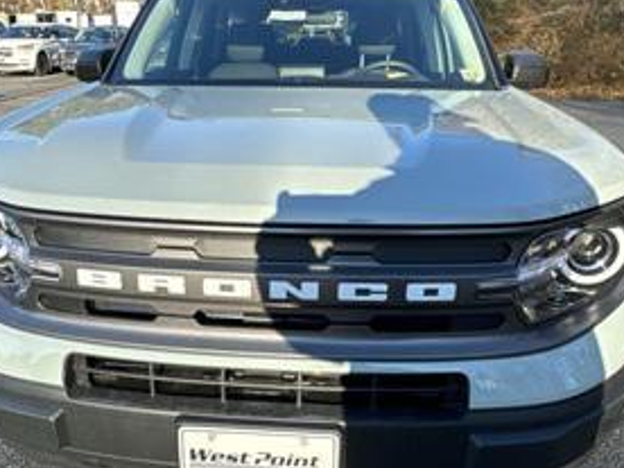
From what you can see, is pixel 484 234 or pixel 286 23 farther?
pixel 286 23

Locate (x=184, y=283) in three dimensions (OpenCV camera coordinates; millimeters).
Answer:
(-319, 123, 1612)

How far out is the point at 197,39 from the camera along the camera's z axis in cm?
315

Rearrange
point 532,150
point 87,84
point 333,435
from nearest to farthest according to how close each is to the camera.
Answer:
point 333,435, point 532,150, point 87,84

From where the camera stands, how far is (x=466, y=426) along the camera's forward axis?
163cm

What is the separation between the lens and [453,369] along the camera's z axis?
1629mm

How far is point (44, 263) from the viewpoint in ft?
5.50

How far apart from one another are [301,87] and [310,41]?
18.6 inches

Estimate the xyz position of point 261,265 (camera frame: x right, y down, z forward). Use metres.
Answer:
(-0.13, 0.08, 1.62)

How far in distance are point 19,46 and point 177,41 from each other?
20865 mm

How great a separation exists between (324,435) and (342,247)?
456mm

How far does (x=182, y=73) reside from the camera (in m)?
2.94

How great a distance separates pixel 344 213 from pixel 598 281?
0.72m

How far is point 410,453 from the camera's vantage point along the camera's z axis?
5.39 ft

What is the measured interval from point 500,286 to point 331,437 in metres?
0.56

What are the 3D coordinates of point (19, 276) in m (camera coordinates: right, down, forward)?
(-0.80, 0.12, 1.74)

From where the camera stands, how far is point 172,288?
1.61m

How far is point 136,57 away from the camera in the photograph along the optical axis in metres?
3.11

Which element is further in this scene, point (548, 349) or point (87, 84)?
point (87, 84)

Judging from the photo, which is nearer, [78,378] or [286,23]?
[78,378]

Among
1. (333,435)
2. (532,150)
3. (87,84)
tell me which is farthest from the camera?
(87,84)

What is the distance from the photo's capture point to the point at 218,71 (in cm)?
294

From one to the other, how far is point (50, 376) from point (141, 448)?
0.99 feet
